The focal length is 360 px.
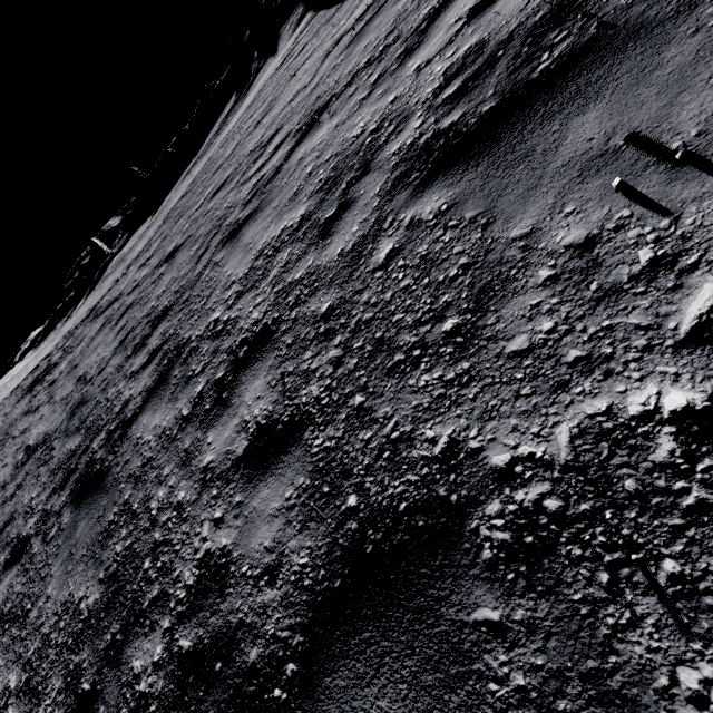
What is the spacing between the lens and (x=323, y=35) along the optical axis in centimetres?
939

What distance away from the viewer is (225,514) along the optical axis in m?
2.33

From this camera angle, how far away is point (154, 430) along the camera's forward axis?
3.89 metres

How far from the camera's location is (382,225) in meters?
2.54

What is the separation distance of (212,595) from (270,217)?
4.02 m

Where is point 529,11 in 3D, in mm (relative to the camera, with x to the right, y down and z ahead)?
(1219, -2426, 2508)

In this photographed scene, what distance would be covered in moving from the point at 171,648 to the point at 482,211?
10.1 ft

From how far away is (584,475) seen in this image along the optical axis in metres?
1.12

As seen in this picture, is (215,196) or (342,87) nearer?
(342,87)

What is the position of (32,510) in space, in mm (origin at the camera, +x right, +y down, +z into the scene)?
(-5578, 2659, 6145)

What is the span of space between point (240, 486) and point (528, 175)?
2475mm

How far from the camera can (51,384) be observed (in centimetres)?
1220

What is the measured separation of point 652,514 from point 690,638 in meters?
0.27

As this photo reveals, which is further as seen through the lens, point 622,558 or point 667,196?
point 667,196

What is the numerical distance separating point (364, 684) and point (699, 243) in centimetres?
192

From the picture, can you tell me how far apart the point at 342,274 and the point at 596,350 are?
1.76m

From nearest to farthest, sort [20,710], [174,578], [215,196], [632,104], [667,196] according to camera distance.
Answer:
[667,196] → [632,104] → [174,578] → [20,710] → [215,196]

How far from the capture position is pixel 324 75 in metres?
6.45

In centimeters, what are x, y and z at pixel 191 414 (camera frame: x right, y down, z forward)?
(-157, 55, 338)

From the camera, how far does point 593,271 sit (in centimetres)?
138

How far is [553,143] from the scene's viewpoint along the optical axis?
1.79 m

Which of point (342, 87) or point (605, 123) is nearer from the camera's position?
point (605, 123)

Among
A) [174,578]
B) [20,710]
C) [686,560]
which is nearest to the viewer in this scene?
[686,560]
